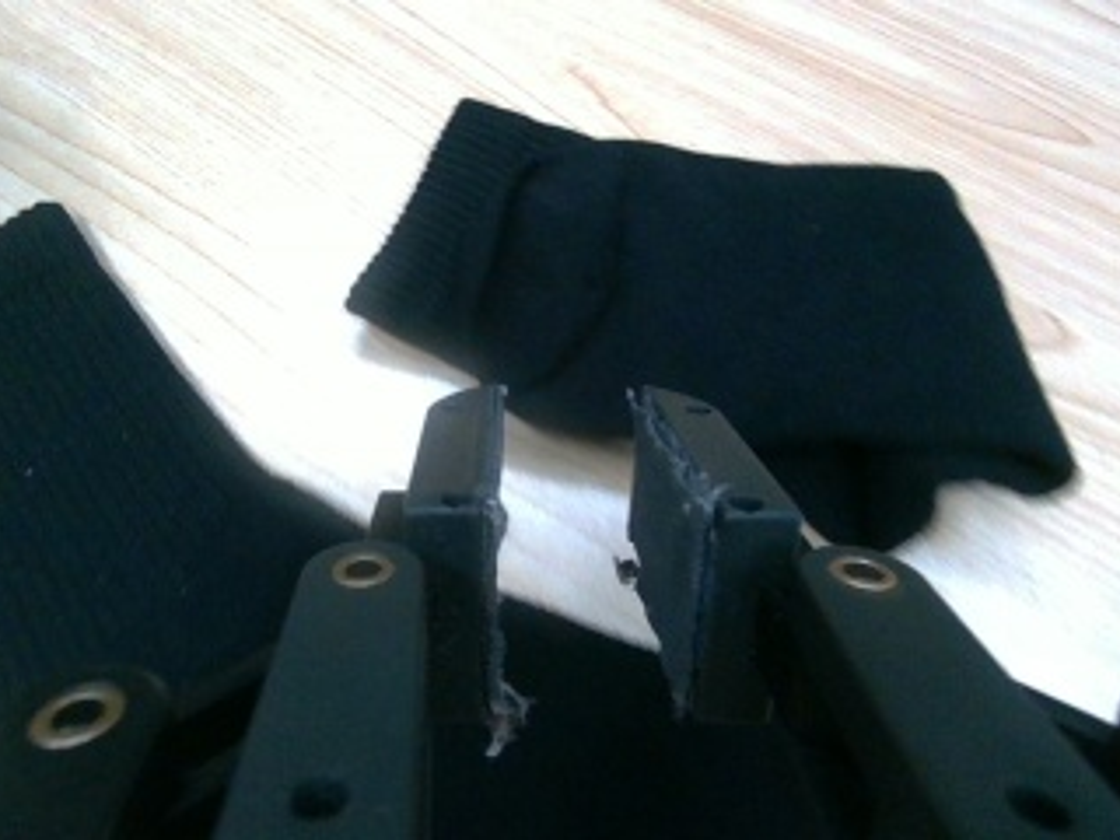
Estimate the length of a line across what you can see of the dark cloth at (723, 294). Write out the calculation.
Actual size ≈ 14.5 cm
Edges: (425, 178), (1055, 423)
Apparent size = √((1055 − 425)² + (423 − 178)²) = 676 px
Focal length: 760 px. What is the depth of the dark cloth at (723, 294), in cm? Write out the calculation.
Depth = focal length × actual size / apparent size = 760 × 14.5 / 676 = 16.3 cm
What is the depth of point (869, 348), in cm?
16.0
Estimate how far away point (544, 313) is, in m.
0.166
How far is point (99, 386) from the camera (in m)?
0.162
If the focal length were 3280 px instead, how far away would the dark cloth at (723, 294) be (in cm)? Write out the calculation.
Depth = focal length × actual size / apparent size = 3280 × 14.5 / 676 = 70.4 cm
